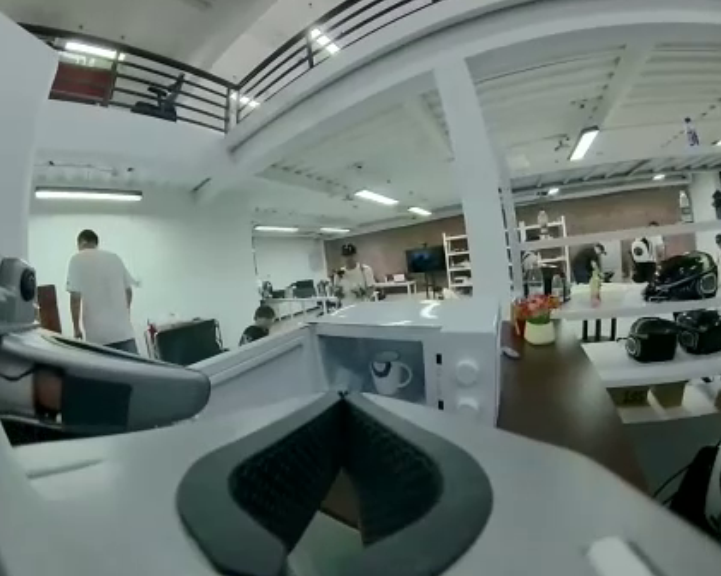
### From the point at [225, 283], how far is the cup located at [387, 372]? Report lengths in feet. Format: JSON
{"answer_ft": 12.6}

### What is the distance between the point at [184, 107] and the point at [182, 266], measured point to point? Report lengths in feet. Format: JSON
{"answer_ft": 6.8}

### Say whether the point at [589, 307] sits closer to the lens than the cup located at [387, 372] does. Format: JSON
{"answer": false}

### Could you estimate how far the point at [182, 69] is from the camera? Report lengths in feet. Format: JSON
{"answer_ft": 6.7}

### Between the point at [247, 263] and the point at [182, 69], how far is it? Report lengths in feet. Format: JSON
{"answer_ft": 9.8}

